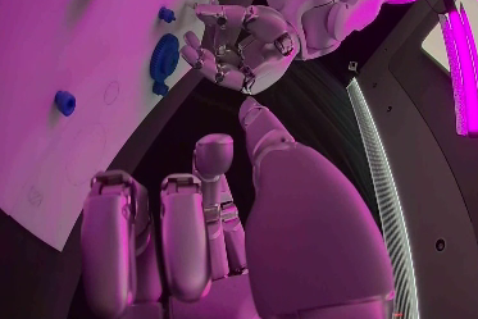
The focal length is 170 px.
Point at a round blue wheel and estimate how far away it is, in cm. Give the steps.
Pixel: (163, 60)
Opposite edges: (154, 79), (176, 37)
Size in the image = √((176 - 154)² + (79 - 37)²) = 47 px
Physical size ≈ 6.0 cm
Distance = focal length × physical size / size in the image = 170 × 6.0 / 47 = 21.7 cm
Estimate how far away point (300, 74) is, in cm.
164.9
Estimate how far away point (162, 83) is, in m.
0.234
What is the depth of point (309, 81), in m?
1.729
